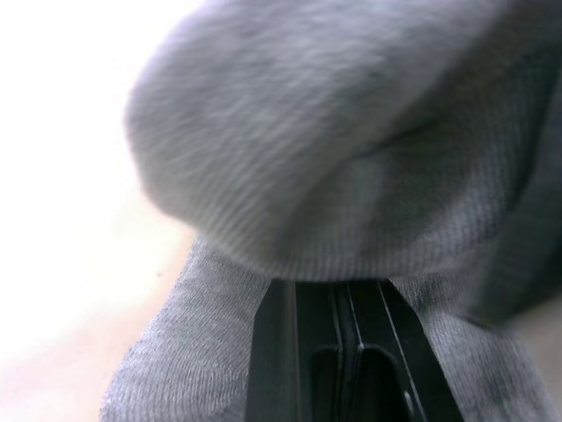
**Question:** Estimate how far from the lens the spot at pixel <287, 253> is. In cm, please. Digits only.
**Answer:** 6

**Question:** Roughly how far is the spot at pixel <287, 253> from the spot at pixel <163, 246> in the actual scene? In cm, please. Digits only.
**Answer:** 6

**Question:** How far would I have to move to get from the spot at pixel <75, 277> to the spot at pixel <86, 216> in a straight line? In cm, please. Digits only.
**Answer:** 2

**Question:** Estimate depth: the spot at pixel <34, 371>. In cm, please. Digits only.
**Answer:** 10

